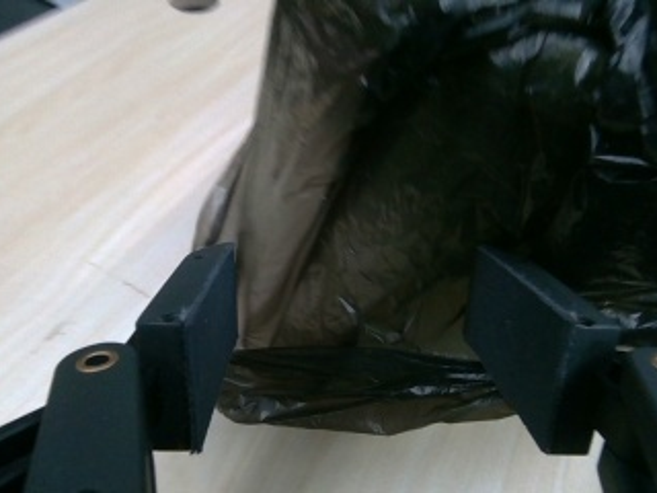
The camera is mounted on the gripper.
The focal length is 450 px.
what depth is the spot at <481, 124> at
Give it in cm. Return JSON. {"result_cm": 8.3}
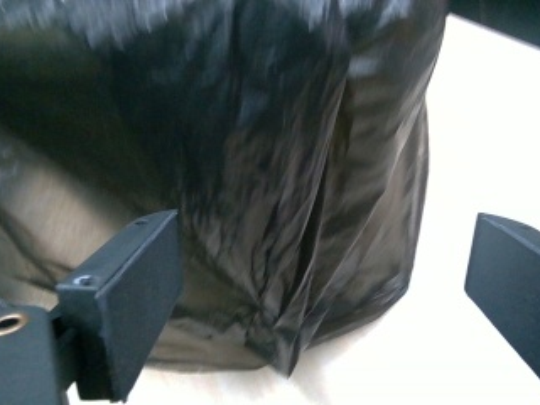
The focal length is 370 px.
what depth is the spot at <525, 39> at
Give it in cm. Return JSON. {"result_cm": 138.7}
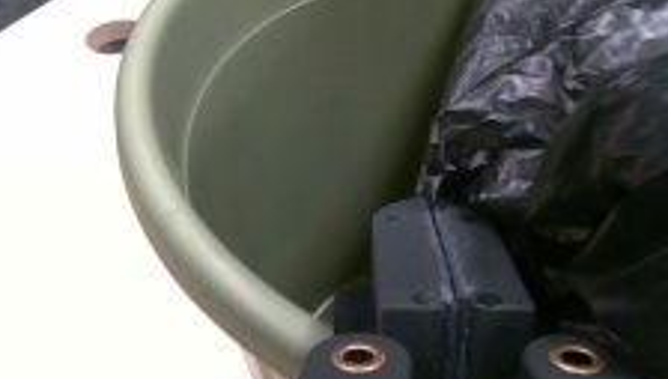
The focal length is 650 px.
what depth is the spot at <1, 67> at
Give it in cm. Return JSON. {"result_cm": 49.7}
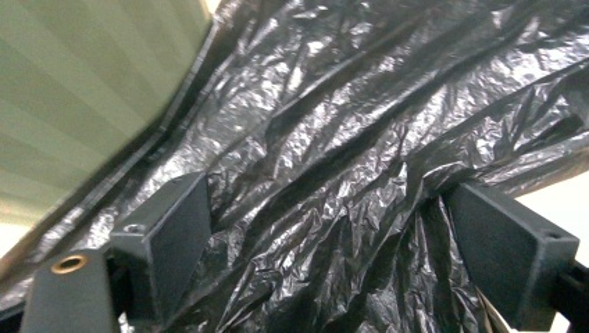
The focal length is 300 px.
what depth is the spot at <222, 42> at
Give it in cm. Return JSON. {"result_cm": 15.0}
